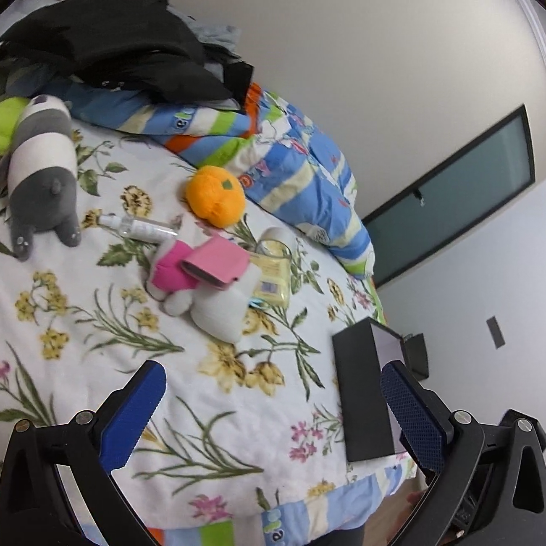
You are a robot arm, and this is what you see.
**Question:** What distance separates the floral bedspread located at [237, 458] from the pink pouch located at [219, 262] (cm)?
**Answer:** 29 cm

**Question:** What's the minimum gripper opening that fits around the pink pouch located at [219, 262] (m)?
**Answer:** 0.08 m

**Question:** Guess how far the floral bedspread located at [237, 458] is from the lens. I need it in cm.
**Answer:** 31 cm

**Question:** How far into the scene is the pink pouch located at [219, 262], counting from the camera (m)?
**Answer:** 0.36 m

